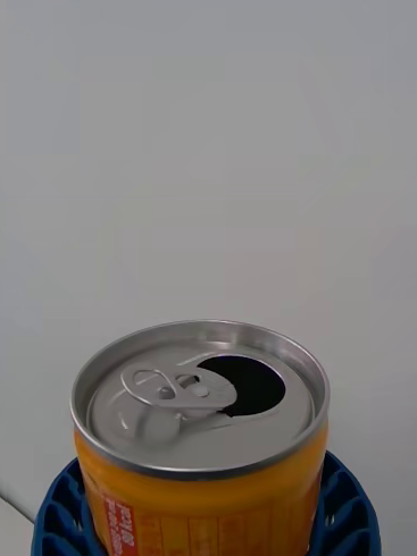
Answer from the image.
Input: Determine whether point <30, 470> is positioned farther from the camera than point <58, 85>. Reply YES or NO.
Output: YES
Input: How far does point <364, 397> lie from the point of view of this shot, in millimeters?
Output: 210 mm
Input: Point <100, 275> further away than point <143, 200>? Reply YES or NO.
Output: YES
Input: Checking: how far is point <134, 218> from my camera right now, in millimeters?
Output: 260 mm
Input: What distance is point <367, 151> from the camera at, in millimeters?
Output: 173 mm
